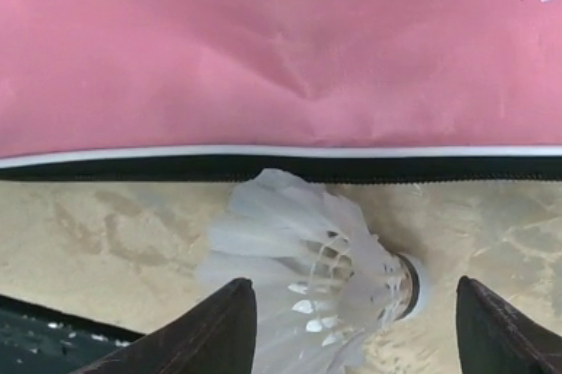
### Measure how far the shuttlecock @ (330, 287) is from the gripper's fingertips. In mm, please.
16 millimeters

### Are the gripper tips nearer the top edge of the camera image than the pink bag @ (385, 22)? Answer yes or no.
No

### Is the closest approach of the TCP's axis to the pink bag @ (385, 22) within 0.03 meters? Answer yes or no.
No

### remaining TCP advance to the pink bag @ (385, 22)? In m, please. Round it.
0.05 meters

